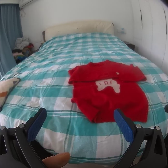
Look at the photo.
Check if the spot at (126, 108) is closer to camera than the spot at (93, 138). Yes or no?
no

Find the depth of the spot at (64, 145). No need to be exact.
The spot at (64, 145) sits about 163 millimeters away.

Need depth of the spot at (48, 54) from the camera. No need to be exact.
777 millimeters, roughly.

